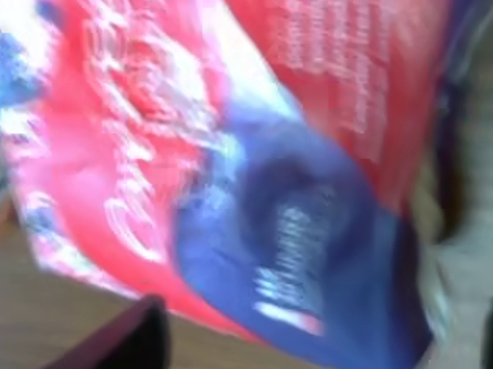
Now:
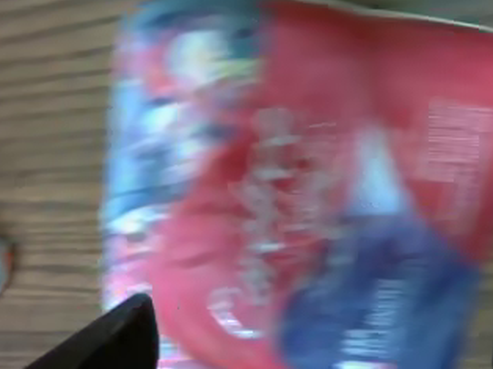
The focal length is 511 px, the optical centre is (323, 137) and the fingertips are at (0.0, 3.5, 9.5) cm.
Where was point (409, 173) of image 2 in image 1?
[269, 56]
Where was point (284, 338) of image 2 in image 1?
[182, 261]
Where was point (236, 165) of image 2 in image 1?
[73, 53]
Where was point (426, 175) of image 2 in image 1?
[294, 58]
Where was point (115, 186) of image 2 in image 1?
out of view
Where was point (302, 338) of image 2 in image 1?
[204, 265]
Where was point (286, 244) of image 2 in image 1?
[153, 150]
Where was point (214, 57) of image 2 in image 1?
out of view
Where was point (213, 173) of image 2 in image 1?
[54, 63]
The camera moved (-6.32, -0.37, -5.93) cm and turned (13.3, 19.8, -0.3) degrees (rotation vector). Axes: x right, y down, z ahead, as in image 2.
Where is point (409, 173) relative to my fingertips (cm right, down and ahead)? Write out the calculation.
Same point in image 1: (269, 56)
Lens distortion: small
Without the rotation = (269, 56) rotated by (-13.3, -19.8, 0.3) degrees = (77, 174)
Shift in x = 77 − 409 = -332 px
Pixels from centre = 77 − 323 = -246 px
Depth = (focal length × move right − pixels from centre × move ahead) ÷ shift = (511 × (-6.32) − (-246) × (-5.93)) ÷ (-332) = (-3229.52 − 1458.78) ÷ (-332) = -4688.3 ÷ (-332) = 14.1 cm
Right of the camera = (x − centre x) × depth ÷ focal length = (409 − 323) × 14.1 ÷ 511 = 2.4 cm
Down from the camera = (y − centre y) × depth ÷ focal length = (173 − 137) × 14.1 ÷ 511 = 1.0 cm
Offset = (right, down, depth) − fingertips = (2.4, 1.0, 14.1) − (0.0, 3.5, 9.5) = (2.4, -2.5, 4.6) cm
If I closed now, would that point be between the fingertips? no
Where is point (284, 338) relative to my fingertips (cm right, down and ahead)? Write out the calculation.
Same point in image 1: (182, 261)
Lens distortion: small
Without the rotation = (182, 261) rotated by (-13.3, -19.8, 0.3) degrees = (-68, 436)
Shift in x = -68 − 284 = -352 px
Pixels from centre = -68 − 323 = -391 px
Depth = (focal length × move right − pixels from centre × move ahead) ÷ shift = (511 × (-6.32) − (-391) × (-5.93)) ÷ (-352) = (-3229.52 − 2318.63) ÷ (-352) = -5548.15 ÷ (-352) = 15.8 cm
Right of the camera = (x − centre x) × depth ÷ focal length = (284 − 323) × 15.8 ÷ 511 = -1.2 cm
Down from the camera = (y − centre y) × depth ÷ focal length = (338 − 137) × 15.8 ÷ 511 = 6.2 cm
Offset = (right, down, depth) − fingertips = (-1.2, 6.2, 15.8) − (0.0, 3.5, 9.5) = (-1.2, 2.7, 6.3) cm
If I closed now, would that point be between the fingertips? no
